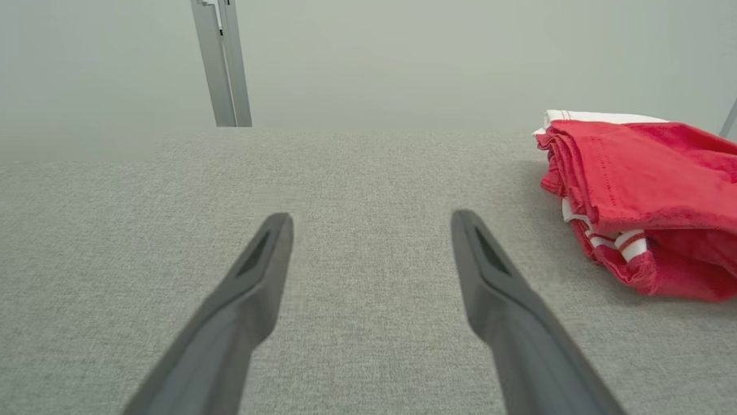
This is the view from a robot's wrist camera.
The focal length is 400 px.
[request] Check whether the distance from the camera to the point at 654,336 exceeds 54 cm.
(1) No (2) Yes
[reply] 1
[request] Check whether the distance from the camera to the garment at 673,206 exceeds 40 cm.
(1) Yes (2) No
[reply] 2
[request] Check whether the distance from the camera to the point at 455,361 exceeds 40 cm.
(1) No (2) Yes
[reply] 1
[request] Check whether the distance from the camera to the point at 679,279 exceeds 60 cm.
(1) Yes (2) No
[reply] 2
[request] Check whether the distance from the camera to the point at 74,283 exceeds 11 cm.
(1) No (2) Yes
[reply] 2
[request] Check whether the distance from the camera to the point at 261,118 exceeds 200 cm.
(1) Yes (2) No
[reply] 2
